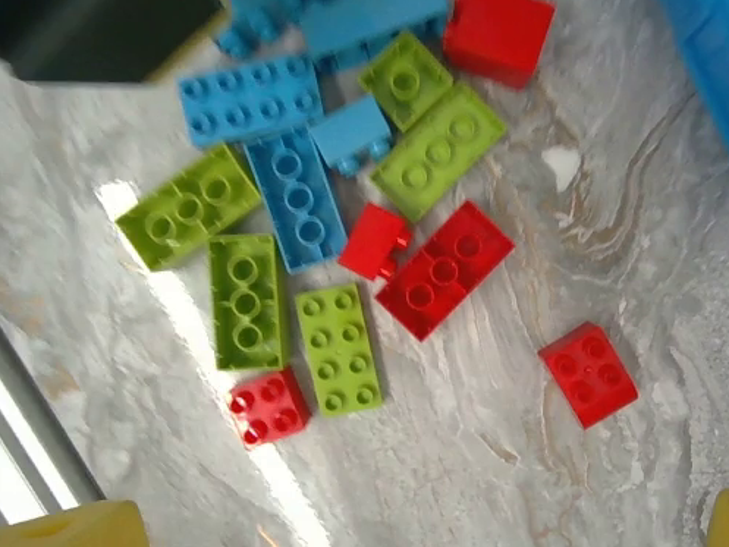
Input: Would a gripper moving from the red lego at [584, 362] to the lime-green studded brick at [211, 194] need to go leftward in the frame?
Output: Yes
Input: If you stuck a marker halfway between the lime-green studded brick at [211, 194] and the green brick at [333, 324], which side of the marker would the green brick at [333, 324] be on, left or right?
Output: Right
Input: If the photo were read like a map with north at the top, which of the green brick at [333, 324] or the lime-green studded brick at [211, 194] would be further north?
Output: The lime-green studded brick
Input: Which side of the red lego at [584, 362] is the midpoint between the red lego at [584, 362] and the green brick at [333, 324], right or left?
Output: Left
Input: If the image is covered over from the bottom upward, is the green brick at [333, 324] hidden before the lime-green studded brick at [211, 194]?
Output: Yes
